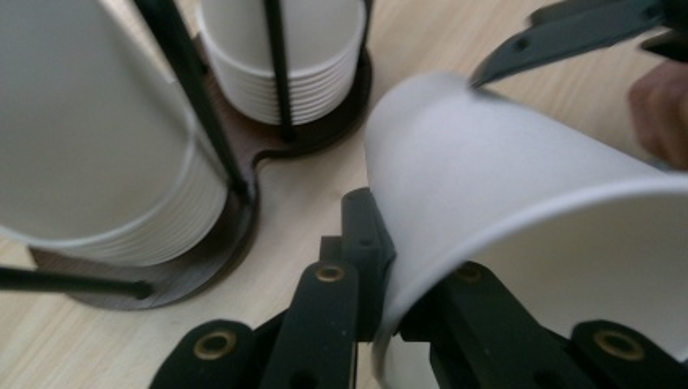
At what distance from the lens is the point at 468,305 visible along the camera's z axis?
6.3cm

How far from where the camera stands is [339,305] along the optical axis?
0.06m

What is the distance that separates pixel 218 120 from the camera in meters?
0.12

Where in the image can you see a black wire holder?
(325, 128)

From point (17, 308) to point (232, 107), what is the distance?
0.14 m

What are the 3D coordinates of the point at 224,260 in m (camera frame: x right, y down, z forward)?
(-0.056, 0.032, 0.167)

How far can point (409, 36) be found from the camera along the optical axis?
0.23 meters

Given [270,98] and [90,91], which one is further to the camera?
[270,98]

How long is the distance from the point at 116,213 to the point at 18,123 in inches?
1.69

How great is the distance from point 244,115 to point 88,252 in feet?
0.33

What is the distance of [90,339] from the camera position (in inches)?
6.33

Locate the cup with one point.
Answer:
[528, 187]

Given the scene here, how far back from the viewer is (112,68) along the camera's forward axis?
3.39 inches

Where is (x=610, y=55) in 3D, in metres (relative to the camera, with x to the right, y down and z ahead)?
(0.189, -0.097, 0.246)

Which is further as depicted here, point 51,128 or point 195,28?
point 195,28

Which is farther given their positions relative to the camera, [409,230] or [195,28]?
[195,28]

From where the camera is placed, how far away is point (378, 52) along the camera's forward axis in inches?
8.91

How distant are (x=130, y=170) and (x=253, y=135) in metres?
0.09

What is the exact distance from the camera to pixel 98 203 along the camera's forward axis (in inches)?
3.97
